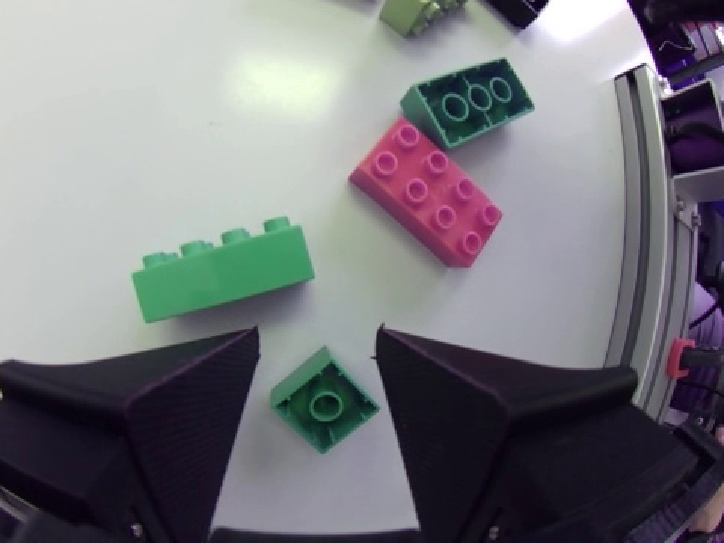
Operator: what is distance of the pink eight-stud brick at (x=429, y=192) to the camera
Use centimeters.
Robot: 13.5 cm.
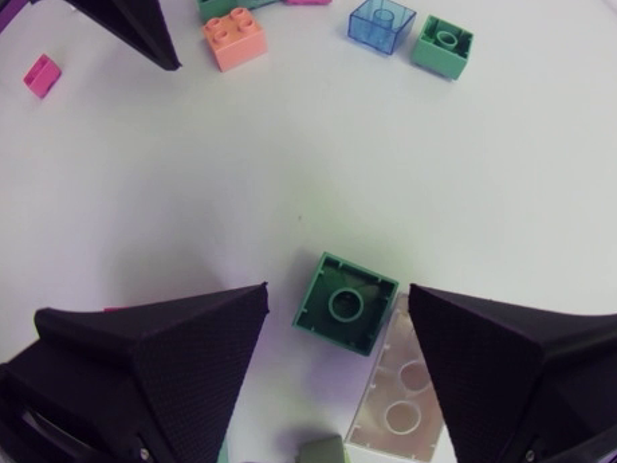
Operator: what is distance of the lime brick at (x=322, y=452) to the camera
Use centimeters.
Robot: 10.7 cm.
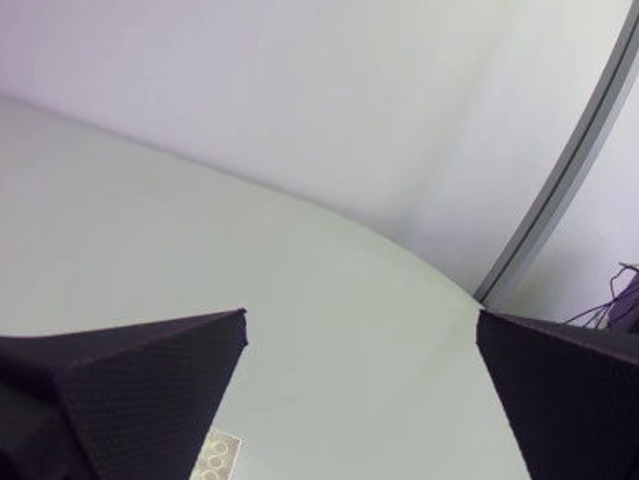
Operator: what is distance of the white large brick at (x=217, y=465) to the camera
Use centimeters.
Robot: 26.6 cm.
